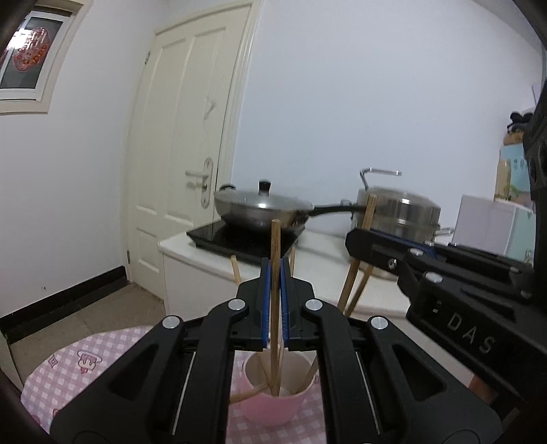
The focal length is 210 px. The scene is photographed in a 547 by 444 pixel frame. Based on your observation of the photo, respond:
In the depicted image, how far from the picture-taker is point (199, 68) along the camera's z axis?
939 mm

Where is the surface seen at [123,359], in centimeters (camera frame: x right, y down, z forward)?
(-4.8, 4.7, 4.1)

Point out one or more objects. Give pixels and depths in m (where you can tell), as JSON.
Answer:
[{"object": "pink checked tablecloth", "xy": [68, 369]}, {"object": "upright wooden chopstick", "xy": [275, 239], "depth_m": 0.119}, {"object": "pink cup", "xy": [274, 406]}]

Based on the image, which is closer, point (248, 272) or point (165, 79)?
point (248, 272)

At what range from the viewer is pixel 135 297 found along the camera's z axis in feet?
3.997

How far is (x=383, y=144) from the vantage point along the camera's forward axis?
755 mm

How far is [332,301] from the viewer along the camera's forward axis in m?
0.401

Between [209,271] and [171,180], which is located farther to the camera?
[171,180]

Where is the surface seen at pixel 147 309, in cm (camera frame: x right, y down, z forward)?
(-87.8, 67.6, 114.3)

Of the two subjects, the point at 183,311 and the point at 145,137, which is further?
the point at 145,137

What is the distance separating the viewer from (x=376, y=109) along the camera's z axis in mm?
737

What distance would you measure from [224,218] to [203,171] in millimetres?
495

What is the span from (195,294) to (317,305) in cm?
52.2

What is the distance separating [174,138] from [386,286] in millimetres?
1190

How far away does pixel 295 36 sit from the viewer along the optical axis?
77.0cm

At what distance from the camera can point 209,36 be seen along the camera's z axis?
892 mm

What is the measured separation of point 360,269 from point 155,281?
136.7 centimetres

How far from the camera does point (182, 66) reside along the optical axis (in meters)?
0.971
